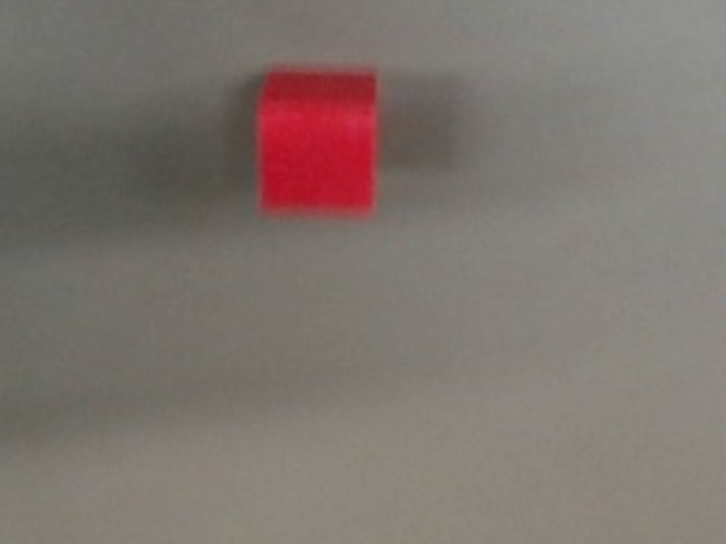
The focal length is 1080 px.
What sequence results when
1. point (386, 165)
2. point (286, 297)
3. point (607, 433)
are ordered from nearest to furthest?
point (386, 165) < point (286, 297) < point (607, 433)

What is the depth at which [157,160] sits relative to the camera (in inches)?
14.44

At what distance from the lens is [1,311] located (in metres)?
0.398

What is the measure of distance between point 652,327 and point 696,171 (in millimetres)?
64

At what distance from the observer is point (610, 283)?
1.258 feet

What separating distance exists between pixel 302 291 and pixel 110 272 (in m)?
0.067

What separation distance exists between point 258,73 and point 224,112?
1.8 cm

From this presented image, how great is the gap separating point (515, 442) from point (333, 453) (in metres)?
0.071

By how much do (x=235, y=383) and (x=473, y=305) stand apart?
9.4cm

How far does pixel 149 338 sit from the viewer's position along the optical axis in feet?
1.318

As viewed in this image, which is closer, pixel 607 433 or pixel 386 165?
pixel 386 165

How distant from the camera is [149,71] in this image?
352mm

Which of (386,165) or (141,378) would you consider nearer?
(386,165)

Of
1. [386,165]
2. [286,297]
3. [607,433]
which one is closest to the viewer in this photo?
[386,165]

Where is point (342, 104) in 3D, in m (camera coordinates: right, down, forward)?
(-0.006, -0.051, 0.333)

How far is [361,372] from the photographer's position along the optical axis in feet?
1.334

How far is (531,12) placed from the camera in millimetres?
336

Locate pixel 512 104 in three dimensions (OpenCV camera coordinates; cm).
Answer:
(5.0, -5.5, 35.2)

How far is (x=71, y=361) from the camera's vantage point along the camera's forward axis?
408 mm

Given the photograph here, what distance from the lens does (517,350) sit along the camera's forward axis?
399mm

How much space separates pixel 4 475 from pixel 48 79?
0.551 ft

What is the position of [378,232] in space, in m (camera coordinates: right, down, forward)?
(0.006, -0.014, 0.377)
